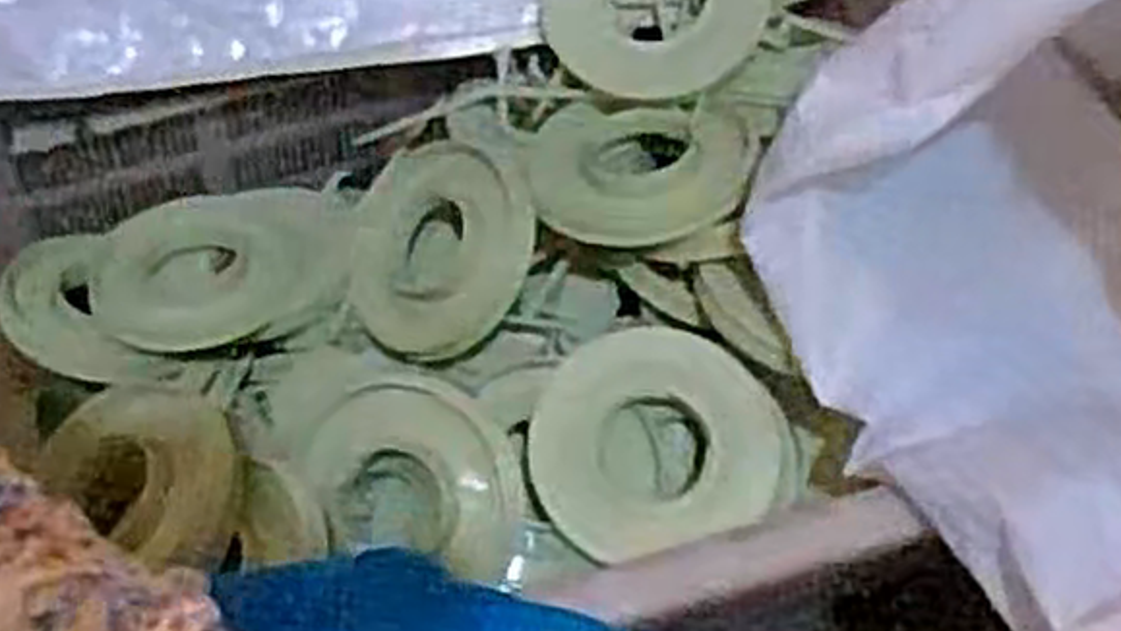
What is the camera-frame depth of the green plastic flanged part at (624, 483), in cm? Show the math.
Edges: (526, 447), (797, 447)
Actual size parallel to the image plane ≈ 15.1 cm
Apparent size = 797 - 526 = 271 px
Focal length ≈ 1490 px
Distance from the camera = focal length · actual size / apparent size = 1490 · 15.1 / 271 = 83.0 cm
